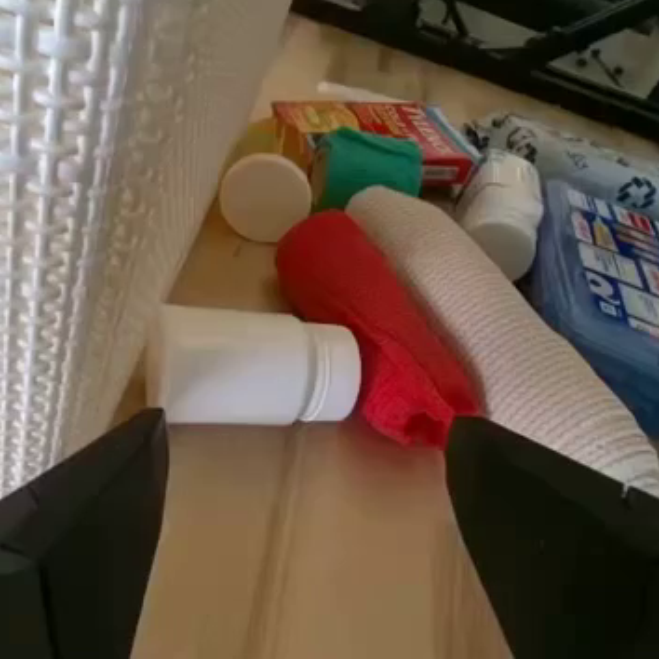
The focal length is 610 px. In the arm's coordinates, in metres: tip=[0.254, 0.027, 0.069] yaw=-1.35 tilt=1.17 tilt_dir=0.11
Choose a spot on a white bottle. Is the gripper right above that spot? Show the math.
White bottle: at (244, 367)
Where the gripper would land: (219, 601)
Error right in the picture: about 0.002 m
Error up in the picture: about 0.070 m
Picture right, in the arm's axes = (cos(yaw), sin(yaw)) = (cos(-1.35), sin(-1.35)) = (0.219, -0.976)
Picture up, in the arm's axes = (-sin(yaw), cos(yaw)) = (0.976, 0.219)
Move = error right * picture right + error up * picture up = 0.002 * (0.219, -0.976) + 0.070 * (0.976, 0.219) = (0.069, 0.013) m
Goal = tip + move = (0.254, 0.027) + (0.069, 0.013) = (0.323, 0.040) m
Length of the move = sqrt(0.069^2 + 0.013^2) = 0.070 m
Lined up (within 0.02 m)? 0.070 >= 0.02, so no
